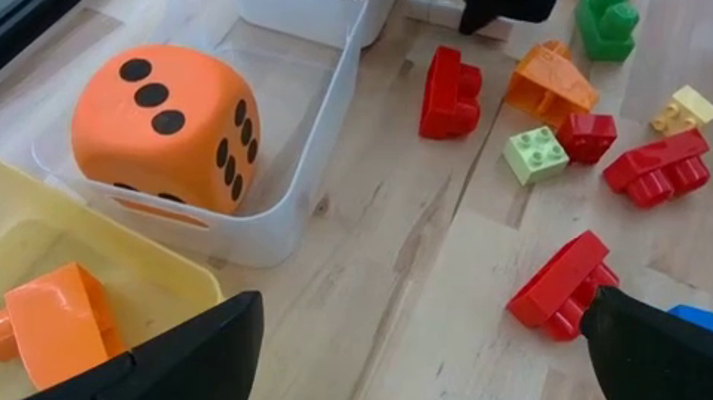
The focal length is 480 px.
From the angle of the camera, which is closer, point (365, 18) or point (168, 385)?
point (168, 385)

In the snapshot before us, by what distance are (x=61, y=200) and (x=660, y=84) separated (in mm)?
450

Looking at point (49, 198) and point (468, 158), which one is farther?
point (468, 158)

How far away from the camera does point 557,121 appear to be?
14.22 inches

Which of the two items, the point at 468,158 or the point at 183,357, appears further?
the point at 468,158

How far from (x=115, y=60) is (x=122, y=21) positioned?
0.541 feet

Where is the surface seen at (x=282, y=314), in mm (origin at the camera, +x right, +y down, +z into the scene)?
(-45, 70, 293)

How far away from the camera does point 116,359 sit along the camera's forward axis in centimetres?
7.3

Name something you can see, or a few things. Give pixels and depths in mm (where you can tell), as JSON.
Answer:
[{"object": "orange block", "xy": [48, 323], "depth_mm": 256}, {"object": "white tray", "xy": [271, 207]}]

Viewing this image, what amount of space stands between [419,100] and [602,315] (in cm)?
30.2

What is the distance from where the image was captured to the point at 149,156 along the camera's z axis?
250mm

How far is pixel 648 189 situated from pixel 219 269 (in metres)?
0.289

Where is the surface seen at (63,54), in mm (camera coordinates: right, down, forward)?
(-231, -115, 395)

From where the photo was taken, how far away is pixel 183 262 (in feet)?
0.829

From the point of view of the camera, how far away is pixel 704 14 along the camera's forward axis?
44.3 cm

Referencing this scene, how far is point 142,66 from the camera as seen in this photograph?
0.276 m

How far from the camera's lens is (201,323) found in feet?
0.285

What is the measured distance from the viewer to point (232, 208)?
301 millimetres
